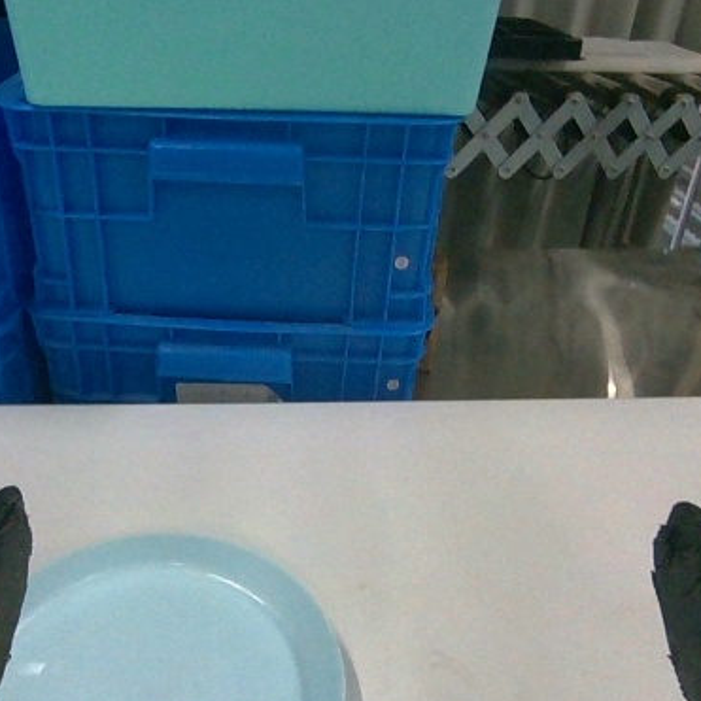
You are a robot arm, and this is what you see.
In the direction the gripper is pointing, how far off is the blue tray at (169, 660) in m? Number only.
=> 0.167
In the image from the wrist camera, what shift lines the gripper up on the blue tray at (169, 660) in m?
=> left: 0.063; down: 0.248
